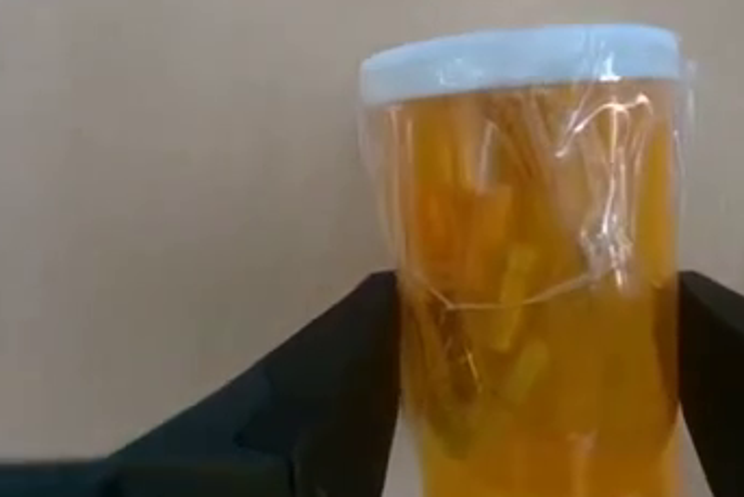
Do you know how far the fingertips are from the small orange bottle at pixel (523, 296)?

I estimate 0.9 inches.

